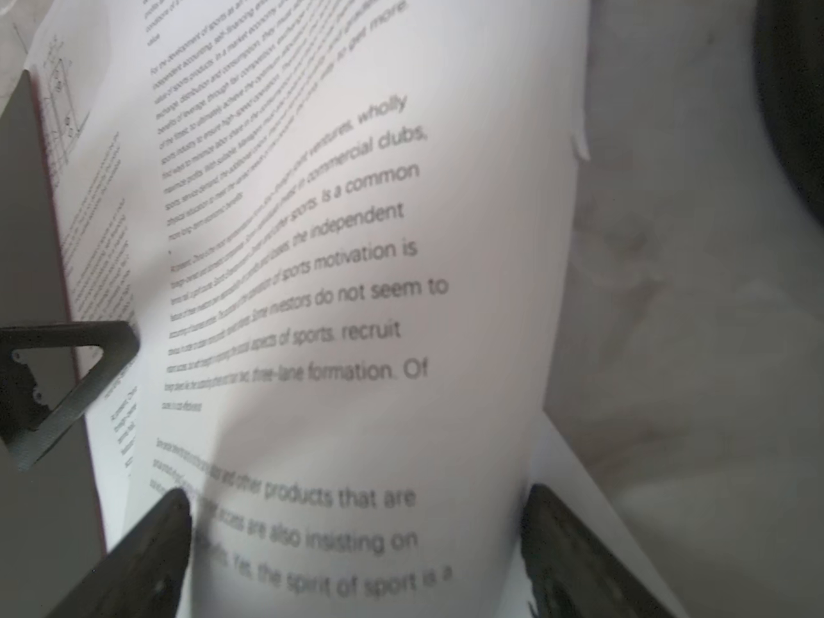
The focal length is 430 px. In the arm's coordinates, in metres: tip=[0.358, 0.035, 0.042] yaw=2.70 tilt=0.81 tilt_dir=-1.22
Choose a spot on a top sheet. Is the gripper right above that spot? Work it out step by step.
Top sheet: at (351, 282)
Where the gripper would land: (352, 508)
Gap right in the image: about 0.005 m
Gap up in the image: about 0.046 m
Image right, in the arm's axes = (cos(yaw), sin(yaw)) = (cos(2.70), sin(2.70)) = (-0.904, 0.427)
Image up, in the arm's axes = (-sin(yaw), cos(yaw)) = (-0.427, -0.904)
Move = gap right * image right + gap up * image up = 0.005 * (-0.904, 0.427) + 0.046 * (-0.427, -0.904) = (-0.024, -0.039) m
Goal = tip + move = (0.358, 0.035) + (-0.024, -0.039) = (0.334, -0.004) m
Distance to move = sqrt((-0.024)^2 + (-0.039)^2) = 0.046 m
Lined up (within 0.02 m)? 0.046 >= 0.02, so no
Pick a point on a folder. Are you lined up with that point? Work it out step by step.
Folder: at (5, 216)
Where the gripper would land: (352, 508)
Gap right in the image: about -0.306 m
Gap up in the image: about 0.093 m
Image right, in the arm's axes = (cos(yaw), sin(yaw)) = (cos(2.70), sin(2.70)) = (-0.904, 0.427)
Image up, in the arm's axes = (-sin(yaw), cos(yaw)) = (-0.427, -0.904)
Move = gap right * image right + gap up * image up = -0.306 * (-0.904, 0.427) + 0.093 * (-0.427, -0.904) = (0.237, -0.215) m
Goal = tip + move = (0.358, 0.035) + (0.237, -0.215) = (0.595, -0.180) m
Distance to move = sqrt(0.237^2 + (-0.215)^2) = 0.320 m
Lined up (within 0.02 m)? 0.320 >= 0.02, so no
